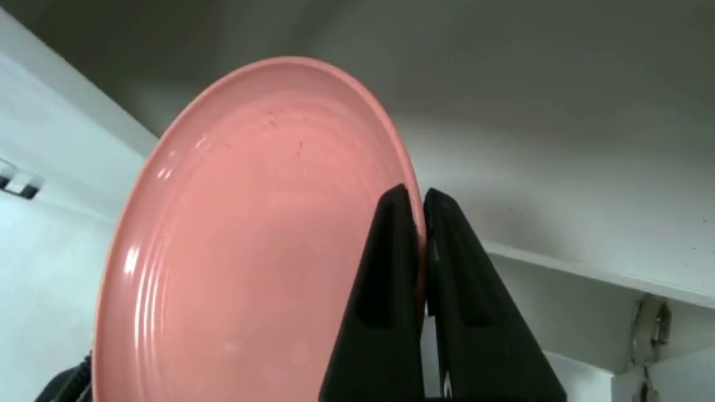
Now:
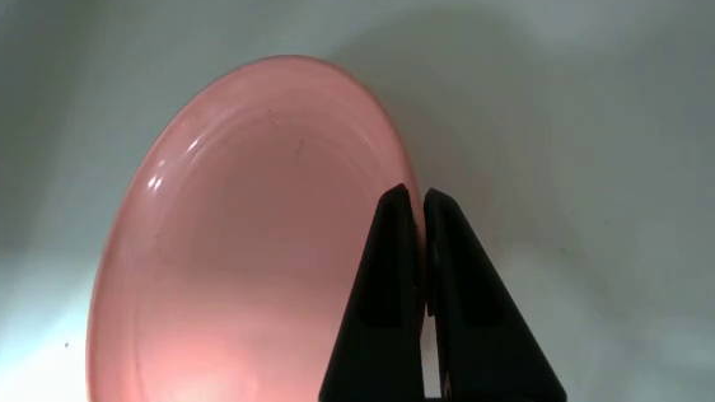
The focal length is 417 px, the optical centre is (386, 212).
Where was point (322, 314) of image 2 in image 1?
[439, 117]
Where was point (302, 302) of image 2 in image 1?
[426, 111]
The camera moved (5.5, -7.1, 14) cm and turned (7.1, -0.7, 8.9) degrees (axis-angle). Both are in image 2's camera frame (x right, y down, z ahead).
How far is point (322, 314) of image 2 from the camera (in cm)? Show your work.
In image 1: (439, 117)
Lens distortion: small
Corrected for the turn = (439, 117) rotated by (-7.1, 0.7, -8.9) degrees = (432, 163)
Shift in y = 163 − 314 = -151 px
Pixels from centre = 163 − 212 = -49 px
Depth = (focal length × move down − pixels from centre × move ahead) ÷ shift = (417 × (-7.1) − (-49) × 14) ÷ (-151) = (-2960.7 − (-686)) ÷ (-151) = -2274.7 ÷ (-151) = 15.1 cm
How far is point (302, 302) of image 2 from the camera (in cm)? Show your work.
In image 1: (426, 111)
Lens distortion: small
Corrected for the turn = (426, 111) rotated by (-7.1, 0.7, -8.9) degrees = (418, 159)
Shift in y = 159 − 302 = -143 px
Pixels from centre = 159 − 212 = -53 px
Depth = (focal length × move down − pixels from centre × move ahead) ÷ shift = (417 × (-7.1) − (-53) × 14) ÷ (-143) = (-2960.7 − (-742)) ÷ (-143) = -2218.7 ÷ (-143) = 15.5 cm
